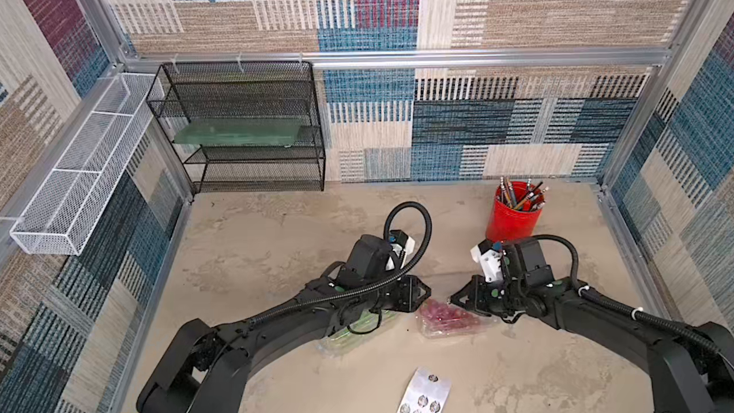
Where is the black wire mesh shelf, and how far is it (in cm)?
(252, 128), 100.3 cm
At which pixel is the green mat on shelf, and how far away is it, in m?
(203, 132), 0.993 m
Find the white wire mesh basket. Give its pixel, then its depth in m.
(56, 225), 0.704 m
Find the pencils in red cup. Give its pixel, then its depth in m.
(533, 199), 0.985 m
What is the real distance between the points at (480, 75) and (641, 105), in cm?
40.2
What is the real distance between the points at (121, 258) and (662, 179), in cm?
125.0
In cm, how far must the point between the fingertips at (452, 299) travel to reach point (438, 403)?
20.2
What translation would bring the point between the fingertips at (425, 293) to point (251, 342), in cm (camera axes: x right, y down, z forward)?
-23.5, 0.0, -36.6
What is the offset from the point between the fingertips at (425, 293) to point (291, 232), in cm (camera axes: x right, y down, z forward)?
-32.2, -11.6, 27.8
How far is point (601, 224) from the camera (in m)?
1.14
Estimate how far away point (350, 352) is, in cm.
92.3
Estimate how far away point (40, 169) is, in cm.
72.0
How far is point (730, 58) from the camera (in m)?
0.82
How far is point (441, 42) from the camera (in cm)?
95.5
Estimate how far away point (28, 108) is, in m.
0.71
